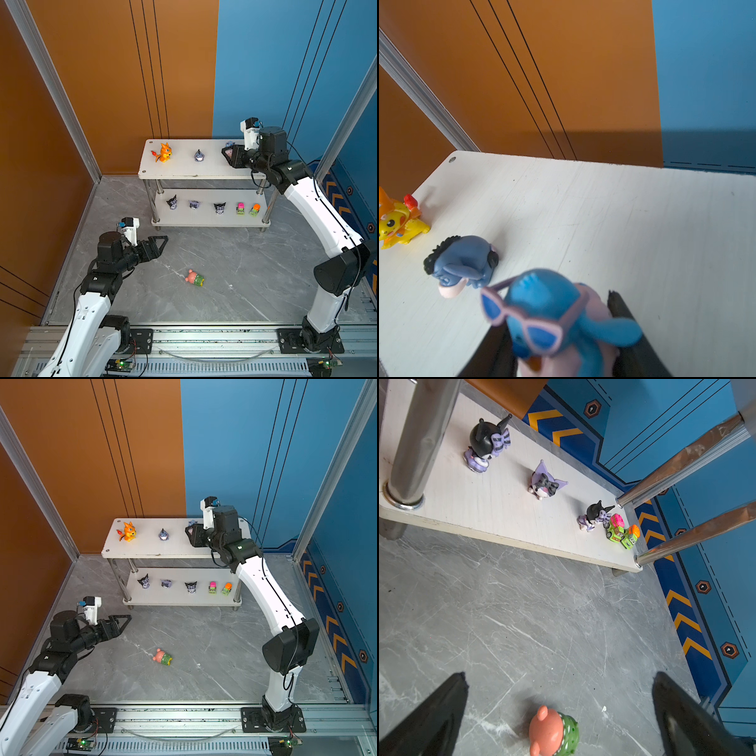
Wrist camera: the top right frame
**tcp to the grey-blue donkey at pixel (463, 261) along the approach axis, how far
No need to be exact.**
Something like 5 centimetres.

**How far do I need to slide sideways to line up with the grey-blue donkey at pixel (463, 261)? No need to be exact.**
Probably 7 centimetres left.

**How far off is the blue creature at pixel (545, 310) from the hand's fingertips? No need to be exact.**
Approximately 3 centimetres.

